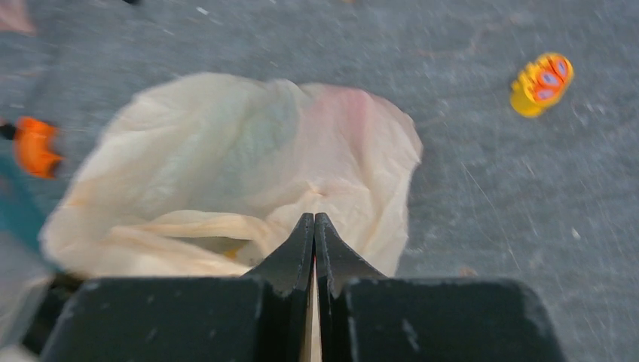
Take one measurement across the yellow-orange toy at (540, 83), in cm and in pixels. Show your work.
Actual span: about 5.0 cm
Edges: (524, 68), (558, 101)
Span in pixels = sqrt((558 - 524)^2 + (101 - 68)^2) = 47 px
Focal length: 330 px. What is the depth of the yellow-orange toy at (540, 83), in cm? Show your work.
Distance = focal length * actual span / span in pixels = 330 * 5.0 / 47 = 35.1 cm
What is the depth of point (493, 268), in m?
0.347
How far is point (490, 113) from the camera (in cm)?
38.1
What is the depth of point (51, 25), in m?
0.467
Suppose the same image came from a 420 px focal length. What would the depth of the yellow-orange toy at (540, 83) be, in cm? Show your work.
Distance = focal length * actual span / span in pixels = 420 * 5.0 / 47 = 44.7 cm
